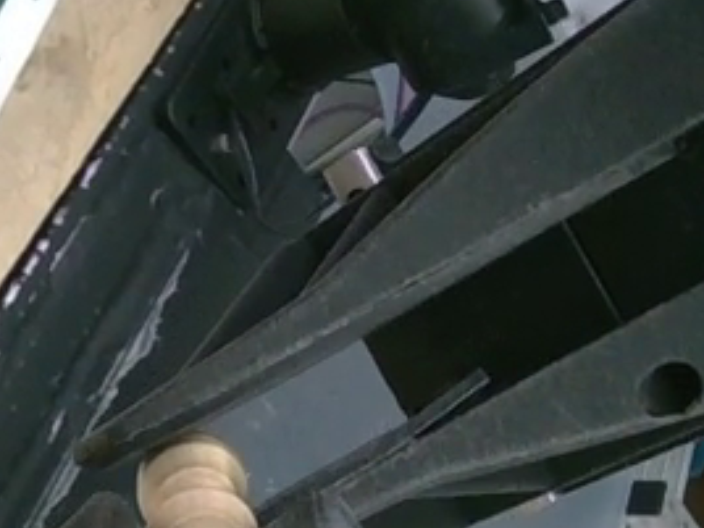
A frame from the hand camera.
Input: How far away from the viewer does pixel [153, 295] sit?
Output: 500 mm.
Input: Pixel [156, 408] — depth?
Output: 159 mm.
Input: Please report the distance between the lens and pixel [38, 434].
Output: 443 mm.
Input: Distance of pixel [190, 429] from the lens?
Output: 162 mm.
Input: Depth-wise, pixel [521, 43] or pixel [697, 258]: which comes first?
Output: Pixel [697, 258].
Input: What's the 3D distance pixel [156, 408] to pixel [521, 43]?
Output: 372 mm.
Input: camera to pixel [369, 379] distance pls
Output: 614 mm.
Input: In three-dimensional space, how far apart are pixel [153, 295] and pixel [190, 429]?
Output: 344 mm.
